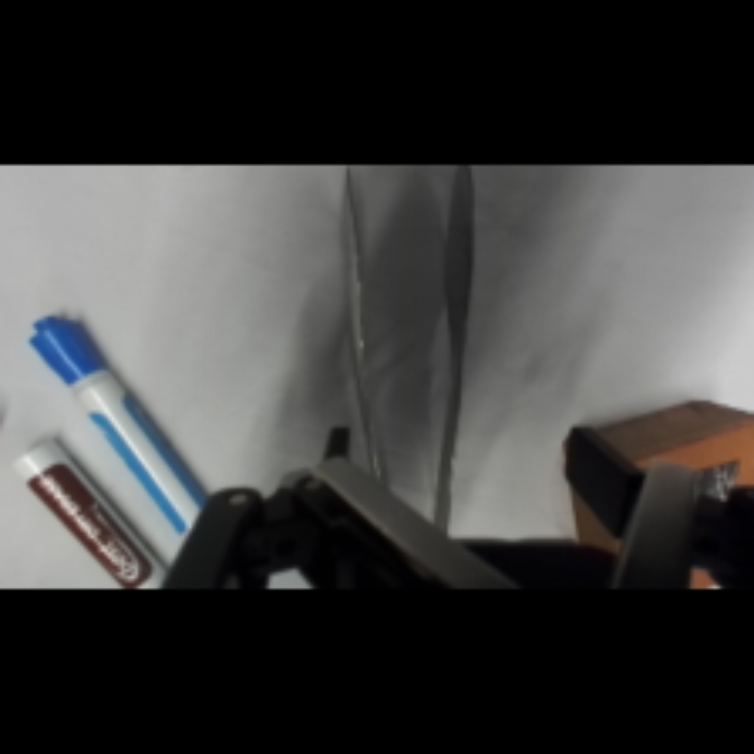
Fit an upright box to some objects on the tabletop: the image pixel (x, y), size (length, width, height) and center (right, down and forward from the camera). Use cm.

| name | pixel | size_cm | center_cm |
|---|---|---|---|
| blue and white marker | [69, 348] | [11.1, 2.0, 1.6] | [-11.6, 2.2, 19.2] |
| brown glue stick | [48, 469] | [8.6, 1.9, 1.6] | [-13.4, 6.9, 19.7] |

